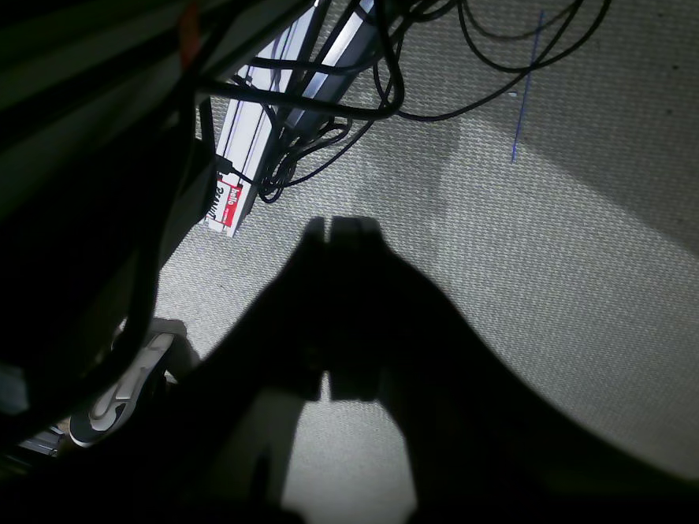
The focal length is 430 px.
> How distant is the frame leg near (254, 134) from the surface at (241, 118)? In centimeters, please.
2.5 centimeters
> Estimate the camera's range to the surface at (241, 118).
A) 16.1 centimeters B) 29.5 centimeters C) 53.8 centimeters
C
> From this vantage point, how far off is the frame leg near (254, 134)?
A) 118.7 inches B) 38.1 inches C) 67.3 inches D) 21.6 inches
D
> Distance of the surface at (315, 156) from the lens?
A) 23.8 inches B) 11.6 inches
A
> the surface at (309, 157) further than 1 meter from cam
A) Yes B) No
B
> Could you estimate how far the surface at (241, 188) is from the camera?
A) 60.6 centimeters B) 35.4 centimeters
A
